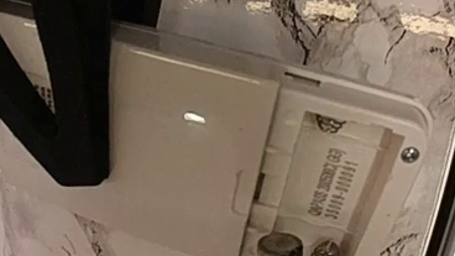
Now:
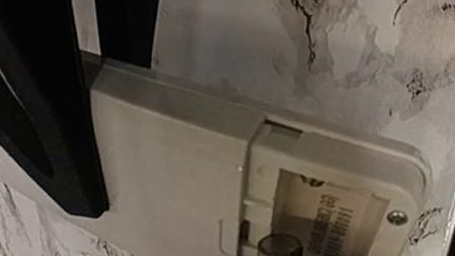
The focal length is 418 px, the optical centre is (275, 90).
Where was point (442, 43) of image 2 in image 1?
[427, 82]
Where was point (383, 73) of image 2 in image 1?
hidden
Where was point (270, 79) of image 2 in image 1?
hidden
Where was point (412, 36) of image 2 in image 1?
[401, 74]
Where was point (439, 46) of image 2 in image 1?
[424, 84]
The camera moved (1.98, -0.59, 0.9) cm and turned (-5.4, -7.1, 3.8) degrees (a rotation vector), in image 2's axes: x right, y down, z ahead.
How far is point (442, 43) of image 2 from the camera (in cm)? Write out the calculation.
Match in image 1: (427, 82)
Lens distortion: too large to triangulate
Estimated depth ~ 14.4 cm
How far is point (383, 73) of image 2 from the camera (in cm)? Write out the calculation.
Match in image 1: hidden, so can't triangulate
Estimated depth ~ 15.5 cm
